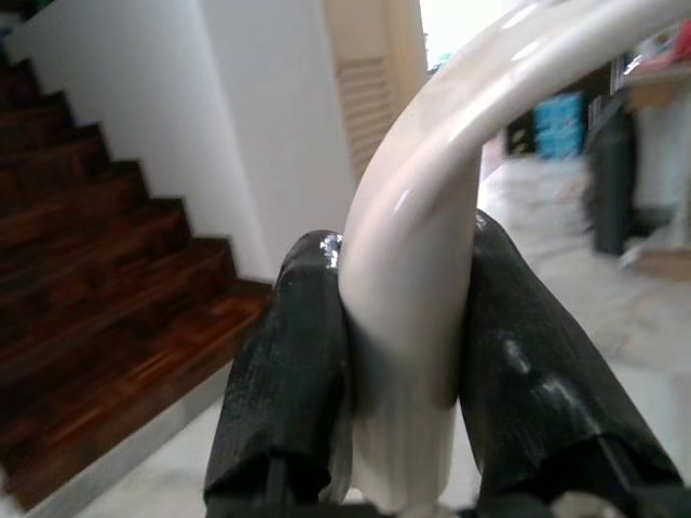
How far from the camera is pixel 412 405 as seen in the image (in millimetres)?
74

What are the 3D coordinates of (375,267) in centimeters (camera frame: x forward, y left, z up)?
(6.1, -0.4, -0.2)

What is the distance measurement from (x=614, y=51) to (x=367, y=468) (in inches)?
3.72

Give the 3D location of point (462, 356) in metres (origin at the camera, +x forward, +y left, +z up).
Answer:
(0.068, -0.018, -0.017)

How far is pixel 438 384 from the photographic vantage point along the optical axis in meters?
0.071

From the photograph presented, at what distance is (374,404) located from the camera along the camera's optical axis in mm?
75

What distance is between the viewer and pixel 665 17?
0.090 m

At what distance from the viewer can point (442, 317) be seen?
0.209 ft

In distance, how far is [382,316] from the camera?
0.211 ft

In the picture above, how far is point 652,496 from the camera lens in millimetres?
77

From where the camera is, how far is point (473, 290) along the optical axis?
6.6 centimetres

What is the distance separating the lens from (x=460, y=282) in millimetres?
63

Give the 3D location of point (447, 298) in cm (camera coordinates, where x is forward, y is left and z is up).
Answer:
(6.2, -1.5, -0.7)
